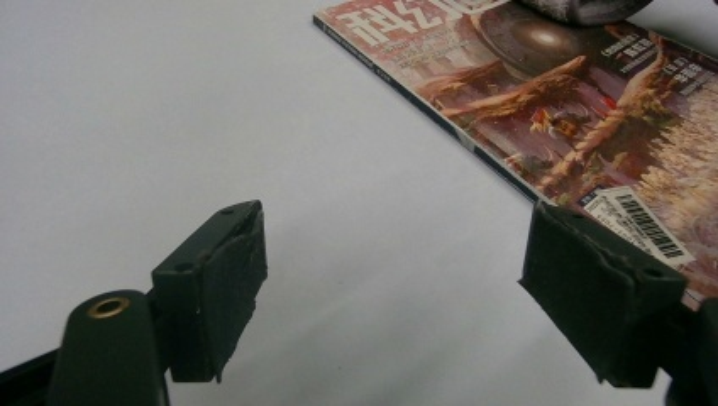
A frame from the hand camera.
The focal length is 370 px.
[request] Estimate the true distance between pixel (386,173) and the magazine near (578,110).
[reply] around 11.8 cm
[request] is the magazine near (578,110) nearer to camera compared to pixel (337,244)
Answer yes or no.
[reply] no
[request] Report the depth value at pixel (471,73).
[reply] around 21.4 cm
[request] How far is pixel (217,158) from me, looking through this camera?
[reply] around 16.7 cm
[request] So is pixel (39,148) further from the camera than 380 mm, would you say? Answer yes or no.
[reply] no
